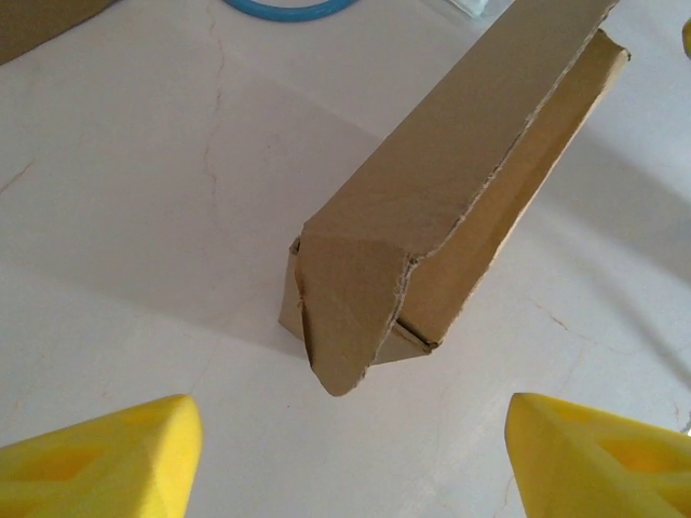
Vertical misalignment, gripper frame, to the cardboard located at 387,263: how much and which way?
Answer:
It's 33mm up.
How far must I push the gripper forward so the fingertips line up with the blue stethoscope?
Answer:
Roughly 297mm.
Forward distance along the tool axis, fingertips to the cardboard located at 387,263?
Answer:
10mm more.
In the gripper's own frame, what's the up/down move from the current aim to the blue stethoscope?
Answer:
Looks like 100mm up.
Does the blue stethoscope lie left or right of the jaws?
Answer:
That's left.
